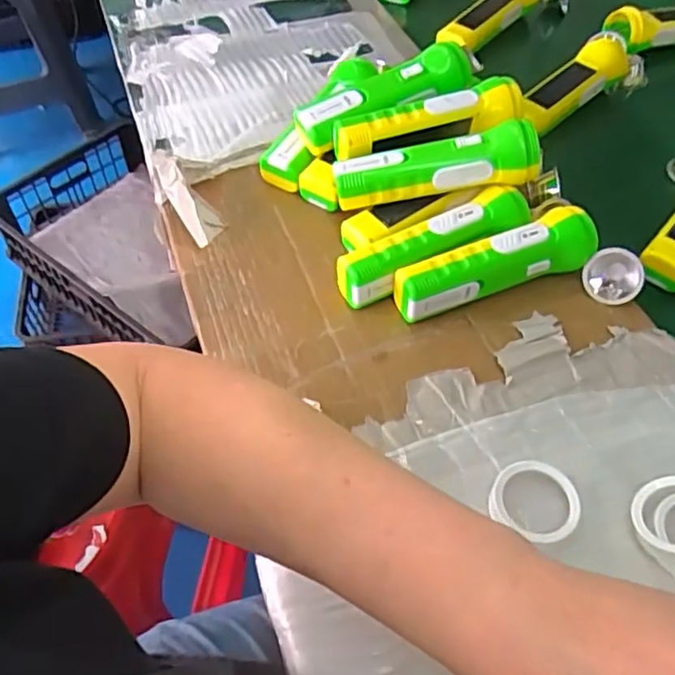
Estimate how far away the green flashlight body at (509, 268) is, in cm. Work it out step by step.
Endpoints: (393, 294), (596, 229)
Real span ~ 16.9 cm
Span in the image = sqrt((596 - 393)**2 + (294 - 229)**2) = 213 px
Focal length ~ 650 px
Depth = focal length * real span / span in the image = 650 * 16.9 / 213 = 51.6 cm
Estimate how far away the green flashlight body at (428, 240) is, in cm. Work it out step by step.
Endpoints: (339, 288), (527, 201)
Real span ~ 16.6 cm
Span in the image = sqrt((527 - 339)**2 + (288 - 201)**2) = 207 px
Depth = focal length * real span / span in the image = 650 * 16.6 / 207 = 52.1 cm
